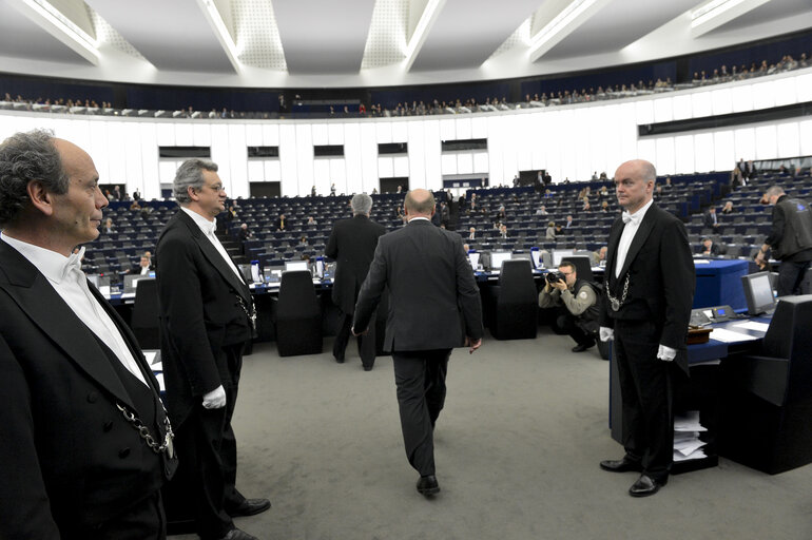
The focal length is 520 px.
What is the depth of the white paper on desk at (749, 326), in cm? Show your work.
Endpoints: (736, 322), (768, 328)
True span ~ 20.5 cm
Span in the image = sqrt((768 - 736)**2 + (328 - 322)**2) = 33 px
Depth = focal length * true span / span in the image = 520 * 20.5 / 33 = 323.0 cm
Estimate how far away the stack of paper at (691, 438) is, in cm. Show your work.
Endpoints: (689, 411), (688, 458)
True span ~ 27.1 cm
Span in the image = sqrt((689 - 688)**2 + (458 - 411)**2) = 47 px
Depth = focal length * true span / span in the image = 520 * 27.1 / 47 = 299.8 cm
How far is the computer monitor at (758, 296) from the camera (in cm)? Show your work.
Endpoints: (755, 272), (763, 313)
True span ~ 29.0 cm
Span in the image = sqrt((763 - 755)**2 + (313 - 272)**2) = 42 px
Depth = focal length * true span / span in the image = 520 * 29.0 / 42 = 359.0 cm
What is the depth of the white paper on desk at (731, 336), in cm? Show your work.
Endpoints: (711, 331), (755, 340)
True span ~ 25.8 cm
Span in the image = sqrt((755 - 711)**2 + (340 - 331)**2) = 45 px
Depth = focal length * true span / span in the image = 520 * 25.8 / 45 = 298.1 cm
